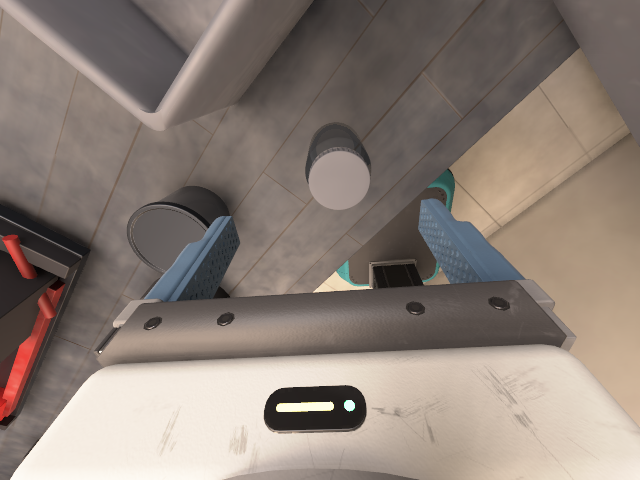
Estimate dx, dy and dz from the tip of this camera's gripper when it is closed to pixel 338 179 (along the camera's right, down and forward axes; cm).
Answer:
(1.4, -4.7, 9.3)

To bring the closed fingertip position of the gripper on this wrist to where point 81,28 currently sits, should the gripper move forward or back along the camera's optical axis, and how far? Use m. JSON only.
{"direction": "forward", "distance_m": 0.019}

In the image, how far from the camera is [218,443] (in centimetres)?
4.7

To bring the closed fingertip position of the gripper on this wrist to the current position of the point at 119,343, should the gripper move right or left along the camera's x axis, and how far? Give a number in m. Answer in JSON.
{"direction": "left", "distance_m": 0.055}

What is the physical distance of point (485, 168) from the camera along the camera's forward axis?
112.0 cm

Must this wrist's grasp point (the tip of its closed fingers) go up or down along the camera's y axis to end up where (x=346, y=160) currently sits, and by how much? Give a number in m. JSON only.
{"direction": "up", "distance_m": 0.062}

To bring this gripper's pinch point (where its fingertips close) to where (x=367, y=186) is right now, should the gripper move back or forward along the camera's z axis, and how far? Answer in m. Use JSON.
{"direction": "forward", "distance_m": 0.096}

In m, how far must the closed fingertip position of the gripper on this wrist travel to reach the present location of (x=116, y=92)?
0.162

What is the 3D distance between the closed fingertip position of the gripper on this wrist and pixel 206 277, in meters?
0.074

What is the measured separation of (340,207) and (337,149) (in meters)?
0.057

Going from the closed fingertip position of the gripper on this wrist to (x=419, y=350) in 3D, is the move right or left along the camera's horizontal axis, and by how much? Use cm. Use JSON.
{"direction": "right", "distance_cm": 1.9}

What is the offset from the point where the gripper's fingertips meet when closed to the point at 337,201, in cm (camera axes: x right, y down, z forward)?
(1.4, -2.8, 10.5)

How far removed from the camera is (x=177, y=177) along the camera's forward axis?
39.3 centimetres

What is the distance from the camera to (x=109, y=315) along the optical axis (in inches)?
21.71

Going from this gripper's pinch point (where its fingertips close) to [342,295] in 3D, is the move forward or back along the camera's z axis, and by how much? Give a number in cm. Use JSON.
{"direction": "back", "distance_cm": 8.7}

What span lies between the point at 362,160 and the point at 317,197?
2.18 inches

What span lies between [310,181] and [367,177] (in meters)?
0.054

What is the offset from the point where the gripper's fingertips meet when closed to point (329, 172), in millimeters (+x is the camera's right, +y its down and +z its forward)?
(5, -53, 89)

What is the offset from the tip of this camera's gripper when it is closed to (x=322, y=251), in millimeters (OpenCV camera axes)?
(1, 30, 295)

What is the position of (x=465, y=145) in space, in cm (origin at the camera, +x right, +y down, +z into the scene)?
(19.6, -12.7, 36.2)
